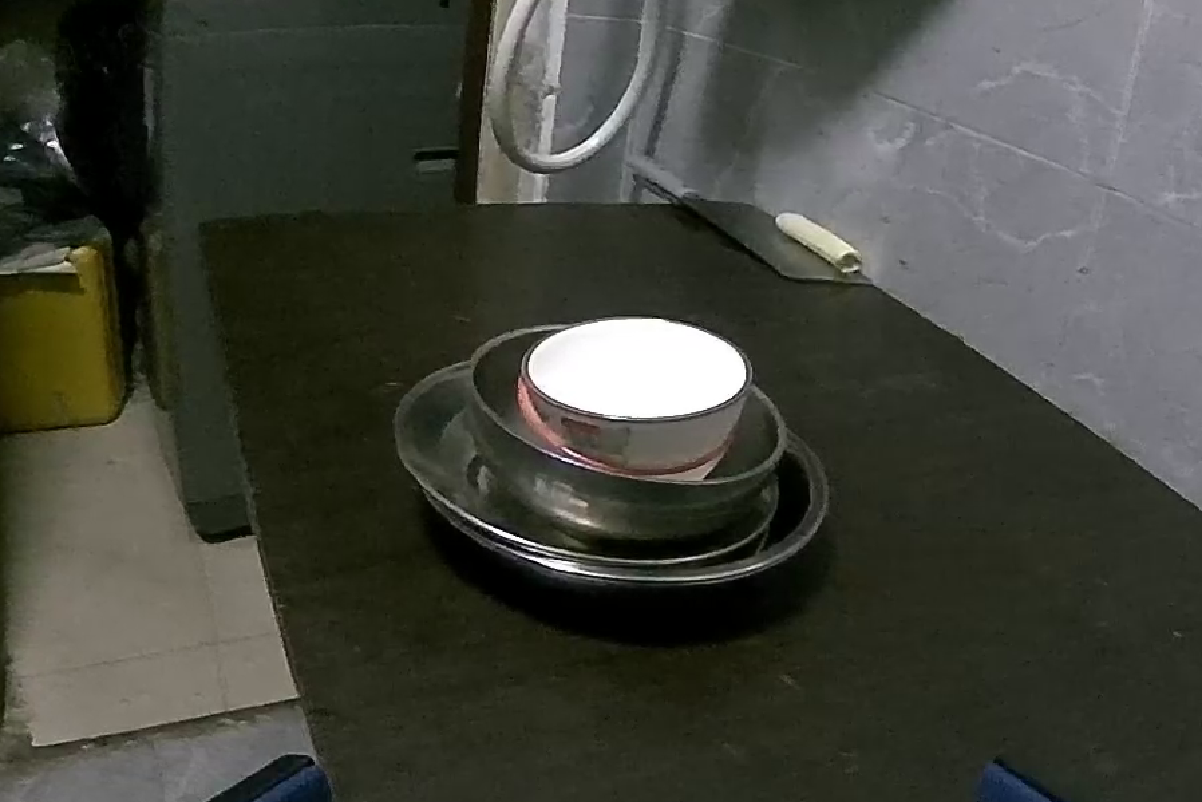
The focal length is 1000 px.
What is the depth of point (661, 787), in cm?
29.7
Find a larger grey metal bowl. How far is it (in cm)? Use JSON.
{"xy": [593, 504], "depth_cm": 35.4}
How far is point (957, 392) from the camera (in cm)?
59.7
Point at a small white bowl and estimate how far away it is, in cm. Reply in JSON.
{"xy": [639, 395], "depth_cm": 36.4}
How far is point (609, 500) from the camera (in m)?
0.353
